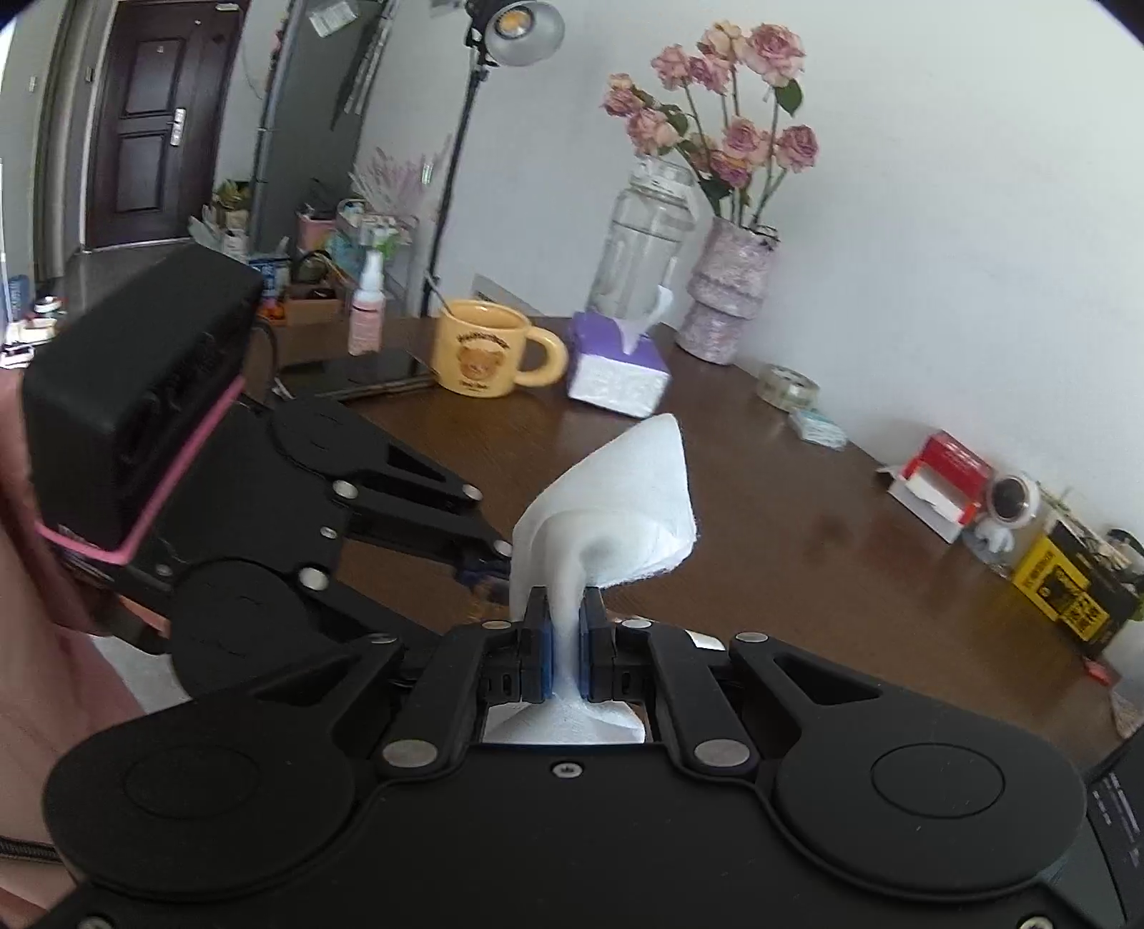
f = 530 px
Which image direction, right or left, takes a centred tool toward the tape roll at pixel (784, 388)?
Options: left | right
right
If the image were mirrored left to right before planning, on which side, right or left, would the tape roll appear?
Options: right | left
left
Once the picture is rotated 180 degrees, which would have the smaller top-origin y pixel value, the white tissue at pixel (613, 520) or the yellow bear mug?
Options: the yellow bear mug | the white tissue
the white tissue
